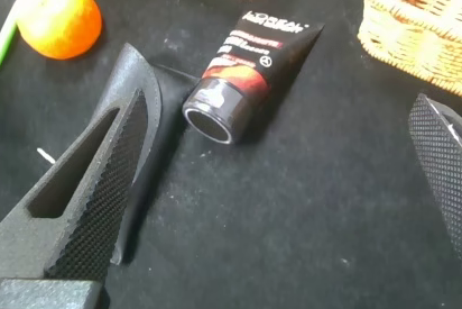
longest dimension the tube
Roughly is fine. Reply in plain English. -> Looks like 121 mm.
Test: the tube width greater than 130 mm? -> No
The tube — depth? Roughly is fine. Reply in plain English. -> The tube sits about 291 mm away.
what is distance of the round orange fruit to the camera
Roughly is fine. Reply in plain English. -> Approximately 334 mm.
